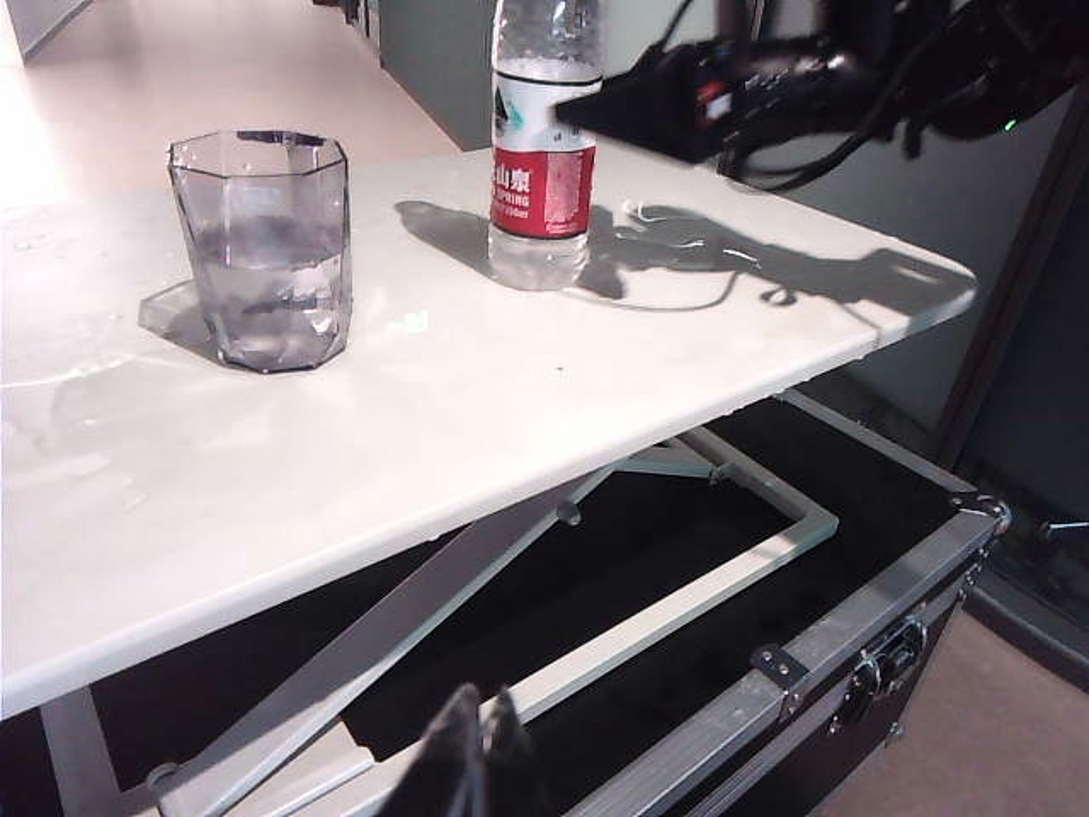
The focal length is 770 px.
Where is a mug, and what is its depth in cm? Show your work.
Position in the image: (261, 247)
Opposite edges: (256, 131), (268, 372)
Span in pixels = √((268 − 256)² + (372 − 131)²) = 241 px
True span ≈ 12.2 cm
Distance = focal length × true span ÷ span in pixels = 770 × 12.2 ÷ 241 = 39.0 cm
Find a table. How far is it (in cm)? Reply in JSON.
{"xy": [513, 392], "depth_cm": 40.3}
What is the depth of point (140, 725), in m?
0.52
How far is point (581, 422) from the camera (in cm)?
38.2
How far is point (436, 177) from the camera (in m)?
0.70
